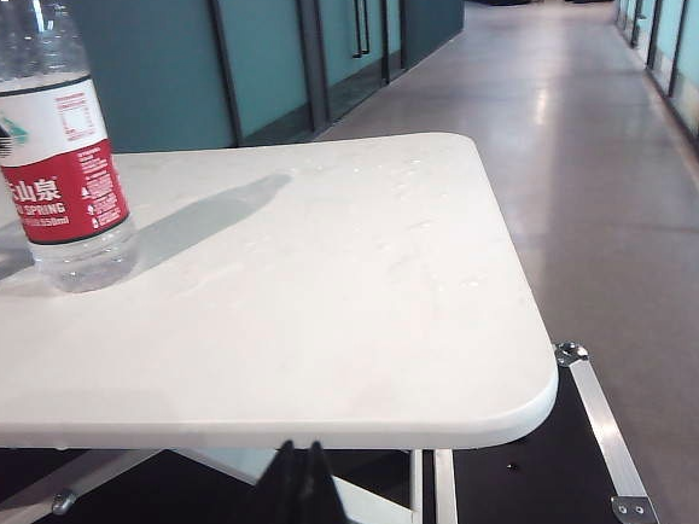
1. Is the spot at (146, 129) less than 400 cm out from the lens?
A. Yes B. No
A
2. Say whether the spot at (507, 280) is located less than 20 cm from the camera that shot this.
A. No B. Yes
A
3. Please identify which of the spot at (73, 395) and the spot at (687, 272) is nearest the camera.
A. the spot at (73, 395) B. the spot at (687, 272)
A
4. What distance separates the spot at (483, 146) from the camera?
A. 162 cm B. 327 cm
B
5. Is the spot at (216, 356) or is the spot at (216, 56) the farther one from the camera?
A. the spot at (216, 356) B. the spot at (216, 56)
B
6. What is the direct line distance between the spot at (73, 395) and the spot at (216, 356)?
A. 7 cm B. 20 cm C. 12 cm
A
